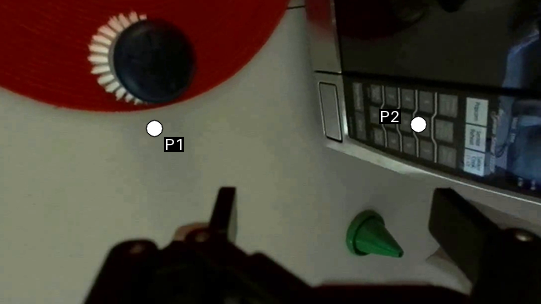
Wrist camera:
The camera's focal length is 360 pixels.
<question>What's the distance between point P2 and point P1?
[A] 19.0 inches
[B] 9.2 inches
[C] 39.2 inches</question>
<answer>[B]</answer>
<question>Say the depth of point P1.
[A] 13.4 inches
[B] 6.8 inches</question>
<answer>[A]</answer>
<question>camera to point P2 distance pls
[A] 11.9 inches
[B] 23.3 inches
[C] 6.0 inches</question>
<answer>[A]</answer>
